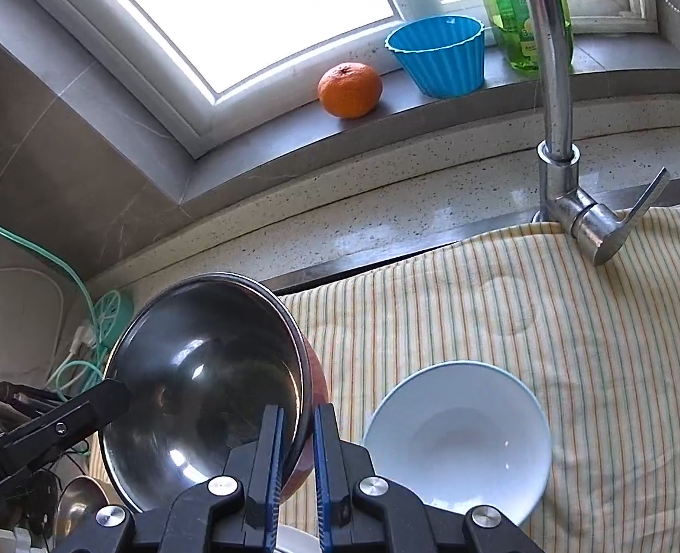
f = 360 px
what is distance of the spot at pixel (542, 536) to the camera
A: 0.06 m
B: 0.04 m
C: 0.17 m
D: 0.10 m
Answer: C
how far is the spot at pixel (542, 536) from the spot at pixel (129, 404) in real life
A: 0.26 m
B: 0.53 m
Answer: A
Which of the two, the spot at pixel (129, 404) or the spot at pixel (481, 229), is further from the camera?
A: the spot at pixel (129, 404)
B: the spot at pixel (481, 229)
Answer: B
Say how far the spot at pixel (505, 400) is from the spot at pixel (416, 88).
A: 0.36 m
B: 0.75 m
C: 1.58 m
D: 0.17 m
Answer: A
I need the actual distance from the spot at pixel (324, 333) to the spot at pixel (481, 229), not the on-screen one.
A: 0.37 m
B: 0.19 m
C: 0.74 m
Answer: B
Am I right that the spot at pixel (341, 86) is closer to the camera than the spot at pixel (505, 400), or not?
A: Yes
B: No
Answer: B
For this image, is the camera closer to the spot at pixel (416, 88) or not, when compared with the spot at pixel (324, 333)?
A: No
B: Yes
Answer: A
